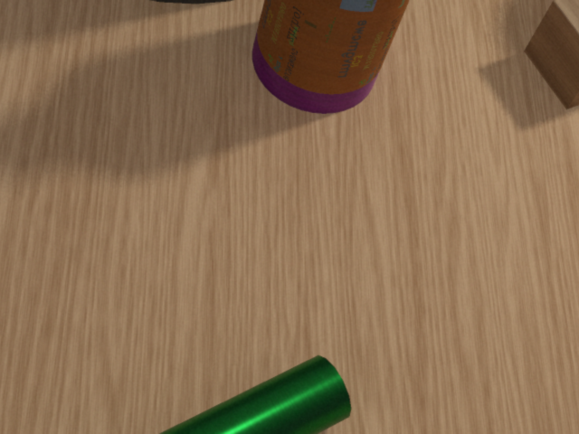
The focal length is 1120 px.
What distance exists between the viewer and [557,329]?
480 millimetres

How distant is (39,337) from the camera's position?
0.433 meters

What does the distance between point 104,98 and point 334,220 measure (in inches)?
4.53

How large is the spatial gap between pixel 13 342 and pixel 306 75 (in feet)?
0.559

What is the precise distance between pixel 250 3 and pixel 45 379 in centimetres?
21.5

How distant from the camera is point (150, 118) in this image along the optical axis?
49.5cm

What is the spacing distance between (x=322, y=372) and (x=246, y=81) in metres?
0.158

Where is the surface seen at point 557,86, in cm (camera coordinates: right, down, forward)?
(13.1, -6.4, 54.5)

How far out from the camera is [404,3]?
469 mm

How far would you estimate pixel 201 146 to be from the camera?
493mm

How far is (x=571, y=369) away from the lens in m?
0.471

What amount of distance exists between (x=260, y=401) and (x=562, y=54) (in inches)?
9.41

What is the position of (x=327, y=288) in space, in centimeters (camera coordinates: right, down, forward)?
(1.6, 3.0, 46.8)

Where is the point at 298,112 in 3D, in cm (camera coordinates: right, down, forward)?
(0.4, -4.8, 51.3)

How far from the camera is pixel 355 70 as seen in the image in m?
0.492

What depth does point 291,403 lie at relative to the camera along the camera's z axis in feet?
1.345

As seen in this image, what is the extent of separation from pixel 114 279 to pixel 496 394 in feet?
0.533

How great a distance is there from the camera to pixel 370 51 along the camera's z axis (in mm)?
483
